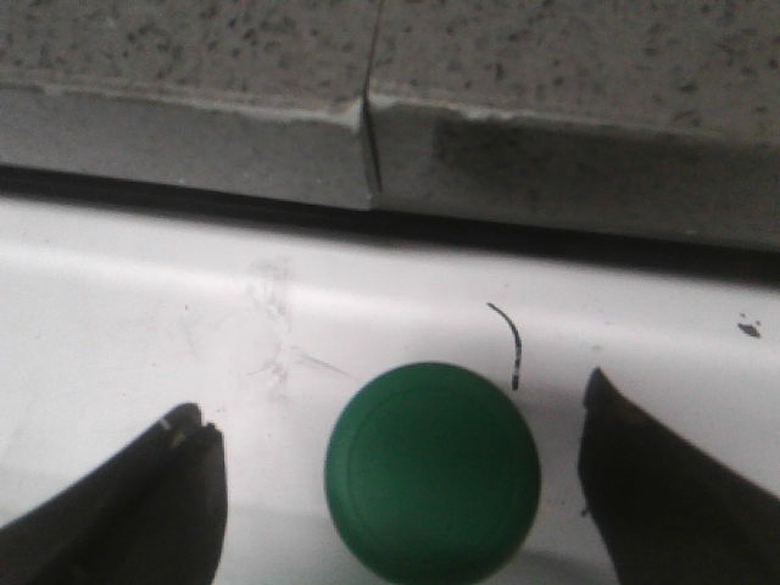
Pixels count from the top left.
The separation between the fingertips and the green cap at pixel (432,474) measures 1.3 centimeters.
